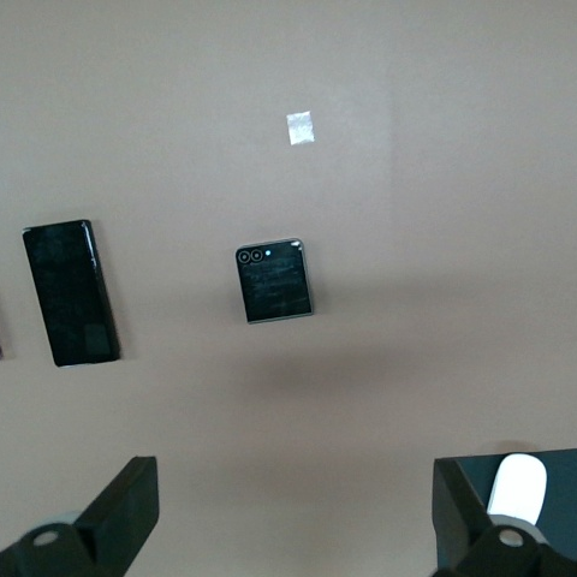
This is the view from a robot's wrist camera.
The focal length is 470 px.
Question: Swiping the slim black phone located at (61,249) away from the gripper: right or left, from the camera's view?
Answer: Left.

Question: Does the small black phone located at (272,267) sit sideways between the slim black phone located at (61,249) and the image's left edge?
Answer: No.

